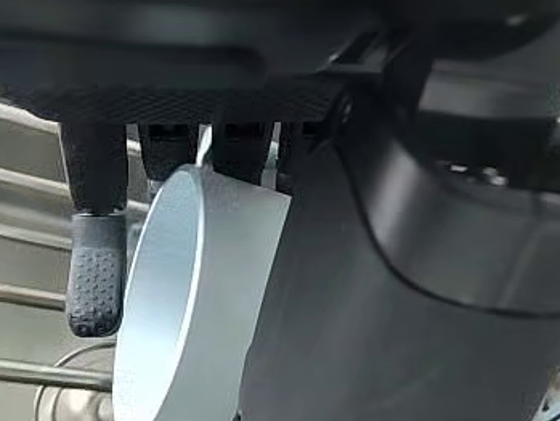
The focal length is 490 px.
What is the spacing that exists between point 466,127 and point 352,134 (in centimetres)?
1.3

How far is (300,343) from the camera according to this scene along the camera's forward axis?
0.073 metres

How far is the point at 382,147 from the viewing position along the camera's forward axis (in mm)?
58

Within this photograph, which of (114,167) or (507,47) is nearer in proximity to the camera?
(507,47)

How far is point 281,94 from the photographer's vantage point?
80 mm

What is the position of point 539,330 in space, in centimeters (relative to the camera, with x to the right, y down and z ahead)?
(3.0, 1.4, 6.3)

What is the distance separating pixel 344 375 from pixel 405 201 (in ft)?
0.087

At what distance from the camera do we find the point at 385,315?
0.064 metres

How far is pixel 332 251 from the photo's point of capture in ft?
0.218

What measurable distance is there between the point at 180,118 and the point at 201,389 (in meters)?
0.059

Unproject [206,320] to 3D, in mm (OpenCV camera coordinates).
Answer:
(-16, 24, 104)

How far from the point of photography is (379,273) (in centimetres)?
6.2

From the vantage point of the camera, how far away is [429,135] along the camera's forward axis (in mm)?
57

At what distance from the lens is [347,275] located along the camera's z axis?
6.4 centimetres

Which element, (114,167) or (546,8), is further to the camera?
(114,167)

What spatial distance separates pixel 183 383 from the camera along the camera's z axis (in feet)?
0.346

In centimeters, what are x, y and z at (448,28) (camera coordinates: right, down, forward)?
(1.8, -2.0, 5.7)

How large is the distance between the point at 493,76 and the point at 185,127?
0.093 metres

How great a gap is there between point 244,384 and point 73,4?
0.070 m

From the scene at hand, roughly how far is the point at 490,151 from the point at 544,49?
1.2 centimetres
